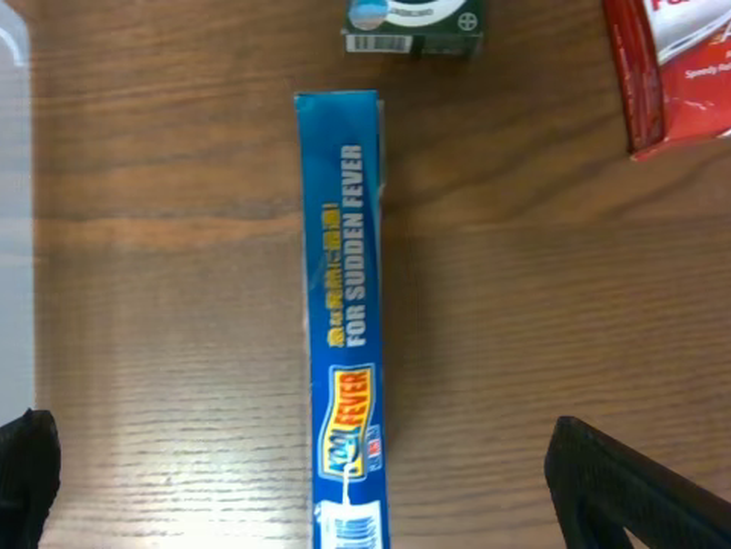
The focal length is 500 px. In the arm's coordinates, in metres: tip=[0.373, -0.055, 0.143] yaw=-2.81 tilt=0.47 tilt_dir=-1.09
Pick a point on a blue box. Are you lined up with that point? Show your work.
Blue box: at (344, 305)
Where the gripper would land: (315, 396)
Error right in the image ≈ 0.008 m
Error up in the image ≈ 0.027 m
Image right, in the arm's axes = (cos(yaw), sin(yaw)) = (cos(-2.81), sin(-2.81)) = (-0.946, -0.326)
Image up, in the arm's axes = (-sin(yaw), cos(yaw)) = (0.326, -0.946)
Move = error right * image right + error up * image up = 0.008 * (-0.946, -0.326) + 0.027 * (0.326, -0.946) = (0.001, -0.028) m
New position = tip + move = (0.373, -0.055) + (0.001, -0.028) = (0.374, -0.083) m
Length of the move = sqrt(0.001^2 + (-0.028)^2) = 0.028 m
Lined up (within 0.02 m)? 0.028 >= 0.02, so no
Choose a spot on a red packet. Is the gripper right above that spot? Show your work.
Red packet: at (710, 69)
Where the gripper would land: (315, 396)
Error right in the image ≈ 0.157 m
Error up in the image ≈ 0.122 m
Image right, in the arm's axes = (cos(yaw), sin(yaw)) = (cos(-2.81), sin(-2.81)) = (-0.946, -0.326)
Image up, in the arm's axes = (-sin(yaw), cos(yaw)) = (0.326, -0.946)
Move = error right * image right + error up * image up = 0.157 * (-0.946, -0.326) + 0.122 * (0.326, -0.946) = (-0.109, -0.167) m
New position = tip + move = (0.373, -0.055) + (-0.109, -0.167) = (0.264, -0.222) m
Length of the move = sqrt((-0.109)^2 + (-0.167)^2) = 0.199 m
Lined up (within 0.02 m)? 0.199 >= 0.02, so no
